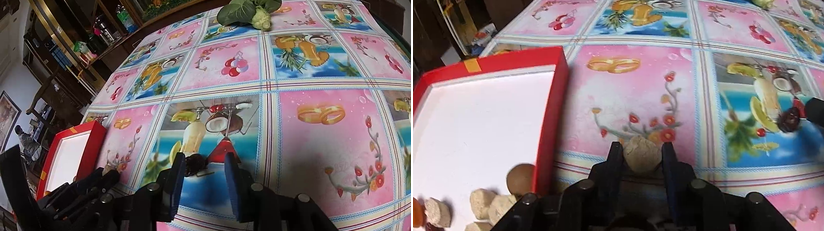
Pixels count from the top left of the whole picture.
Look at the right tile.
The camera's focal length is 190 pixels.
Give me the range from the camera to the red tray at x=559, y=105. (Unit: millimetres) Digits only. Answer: 148
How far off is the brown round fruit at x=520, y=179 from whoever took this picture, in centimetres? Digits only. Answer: 9.4
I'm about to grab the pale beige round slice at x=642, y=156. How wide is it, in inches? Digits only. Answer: 0.9
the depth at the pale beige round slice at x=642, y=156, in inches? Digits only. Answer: 4.4
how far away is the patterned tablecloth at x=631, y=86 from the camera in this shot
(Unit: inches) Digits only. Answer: 6.6
